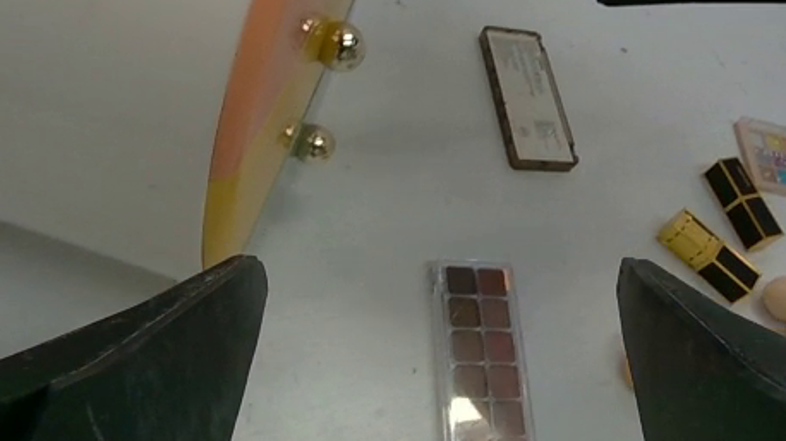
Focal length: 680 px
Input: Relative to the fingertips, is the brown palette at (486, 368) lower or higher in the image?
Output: lower
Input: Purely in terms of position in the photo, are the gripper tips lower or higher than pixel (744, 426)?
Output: higher
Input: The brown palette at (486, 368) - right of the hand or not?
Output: yes
